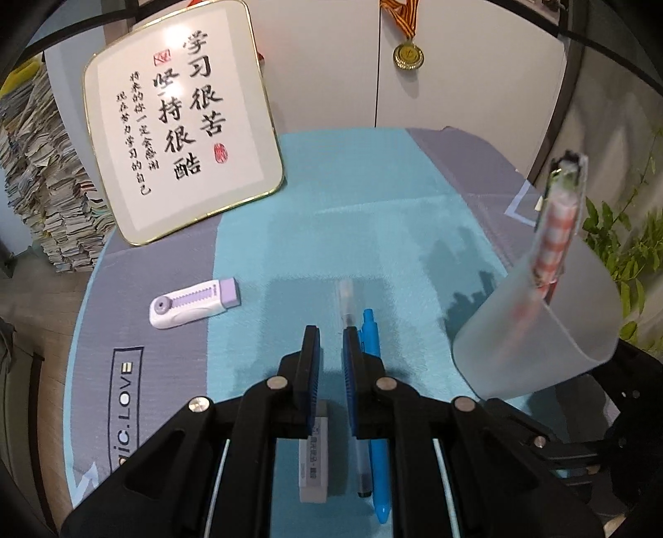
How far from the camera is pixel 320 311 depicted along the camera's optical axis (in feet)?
0.568

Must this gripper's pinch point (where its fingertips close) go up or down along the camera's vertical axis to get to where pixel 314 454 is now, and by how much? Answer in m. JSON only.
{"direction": "down", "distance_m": 0.065}

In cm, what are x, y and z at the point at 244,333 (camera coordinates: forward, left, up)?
(16.4, 6.1, -4.4)

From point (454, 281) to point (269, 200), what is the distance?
7.39 inches

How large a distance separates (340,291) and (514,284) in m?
0.118

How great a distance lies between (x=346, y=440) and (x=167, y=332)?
0.150 metres

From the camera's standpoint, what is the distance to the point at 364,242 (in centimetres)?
20.8

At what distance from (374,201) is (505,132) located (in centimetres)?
57.9

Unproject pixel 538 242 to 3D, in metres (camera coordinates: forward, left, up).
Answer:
(0.070, -0.075, 0.010)

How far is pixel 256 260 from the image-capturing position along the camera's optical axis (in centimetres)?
20.0

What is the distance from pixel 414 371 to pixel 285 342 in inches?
3.39

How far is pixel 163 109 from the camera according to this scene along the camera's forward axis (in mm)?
163

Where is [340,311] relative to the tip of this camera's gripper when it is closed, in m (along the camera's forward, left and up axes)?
(0.042, -0.006, 0.006)

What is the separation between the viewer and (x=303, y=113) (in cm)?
46.8

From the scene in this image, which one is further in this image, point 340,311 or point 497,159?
point 497,159

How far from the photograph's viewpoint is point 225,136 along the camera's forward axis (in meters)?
0.201

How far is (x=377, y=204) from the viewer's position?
9.23 inches

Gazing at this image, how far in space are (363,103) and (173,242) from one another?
0.465m

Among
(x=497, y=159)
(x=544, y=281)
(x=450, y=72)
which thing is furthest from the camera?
(x=450, y=72)

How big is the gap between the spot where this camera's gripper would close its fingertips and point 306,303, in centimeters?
5.1

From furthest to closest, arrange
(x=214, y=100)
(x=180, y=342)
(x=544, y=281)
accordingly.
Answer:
1. (x=214, y=100)
2. (x=180, y=342)
3. (x=544, y=281)

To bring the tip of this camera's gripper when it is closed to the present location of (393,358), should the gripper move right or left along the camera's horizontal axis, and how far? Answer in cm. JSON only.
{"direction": "right", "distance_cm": 3.9}

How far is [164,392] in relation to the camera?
135 mm

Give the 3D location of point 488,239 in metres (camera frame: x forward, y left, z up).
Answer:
(0.208, -0.148, 0.029)

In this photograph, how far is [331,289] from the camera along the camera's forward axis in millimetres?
183

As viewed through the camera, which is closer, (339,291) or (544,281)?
(544,281)

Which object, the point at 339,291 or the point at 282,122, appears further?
the point at 282,122
